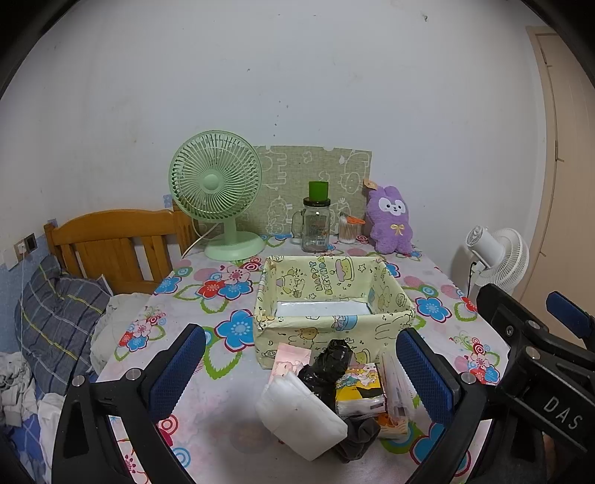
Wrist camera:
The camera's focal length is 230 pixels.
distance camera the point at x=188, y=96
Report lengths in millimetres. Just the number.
523

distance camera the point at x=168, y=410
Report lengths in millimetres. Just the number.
64

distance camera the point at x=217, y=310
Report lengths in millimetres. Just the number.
402

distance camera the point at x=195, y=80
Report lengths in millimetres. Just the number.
499

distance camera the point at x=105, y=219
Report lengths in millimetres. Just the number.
638

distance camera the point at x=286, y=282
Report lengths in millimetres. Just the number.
398

